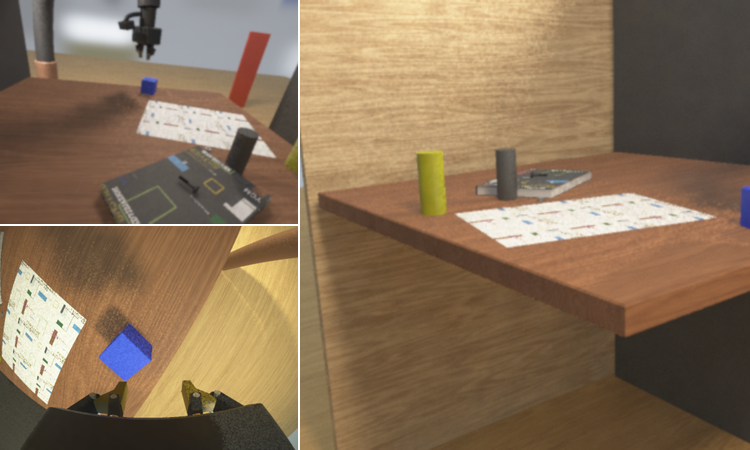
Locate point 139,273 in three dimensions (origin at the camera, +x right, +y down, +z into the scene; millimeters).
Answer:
(-14, -89, 180)

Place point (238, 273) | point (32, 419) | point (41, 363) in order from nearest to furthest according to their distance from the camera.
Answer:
point (41, 363) < point (32, 419) < point (238, 273)

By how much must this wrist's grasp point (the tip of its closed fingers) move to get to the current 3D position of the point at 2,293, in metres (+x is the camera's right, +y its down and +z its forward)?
(-0.362, -0.146, 0.088)

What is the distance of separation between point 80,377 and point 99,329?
0.367 ft

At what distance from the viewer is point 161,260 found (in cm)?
17.2

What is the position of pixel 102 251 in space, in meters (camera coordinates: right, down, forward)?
(-0.069, -0.126, 0.170)

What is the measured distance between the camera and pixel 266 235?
554mm

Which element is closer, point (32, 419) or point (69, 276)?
point (69, 276)

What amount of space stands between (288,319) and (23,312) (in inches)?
60.39

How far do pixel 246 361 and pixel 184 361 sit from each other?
511 millimetres

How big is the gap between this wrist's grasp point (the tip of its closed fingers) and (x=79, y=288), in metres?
0.183

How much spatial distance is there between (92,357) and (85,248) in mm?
179

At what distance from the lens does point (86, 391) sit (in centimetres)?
25.5

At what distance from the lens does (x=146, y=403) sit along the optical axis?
1.039 metres

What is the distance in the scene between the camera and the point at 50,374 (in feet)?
0.819

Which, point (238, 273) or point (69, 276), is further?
point (238, 273)

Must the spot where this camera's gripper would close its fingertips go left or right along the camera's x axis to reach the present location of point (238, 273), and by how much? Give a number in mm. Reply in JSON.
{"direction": "right", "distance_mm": 557}

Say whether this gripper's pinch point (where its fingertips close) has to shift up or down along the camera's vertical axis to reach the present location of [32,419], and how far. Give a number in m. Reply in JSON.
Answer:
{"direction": "down", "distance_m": 0.354}

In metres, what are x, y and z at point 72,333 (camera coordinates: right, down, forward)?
(-0.130, -0.008, 0.214)

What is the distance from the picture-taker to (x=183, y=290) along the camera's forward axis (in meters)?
0.184

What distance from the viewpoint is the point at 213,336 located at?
2.730 feet

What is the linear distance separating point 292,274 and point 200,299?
126.7 centimetres

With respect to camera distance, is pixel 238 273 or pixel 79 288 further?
pixel 238 273

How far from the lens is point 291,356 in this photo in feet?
2.766

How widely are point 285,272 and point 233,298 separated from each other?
0.610m

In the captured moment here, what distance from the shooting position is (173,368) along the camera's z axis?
917 mm

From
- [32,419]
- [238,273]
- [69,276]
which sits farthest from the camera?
[238,273]
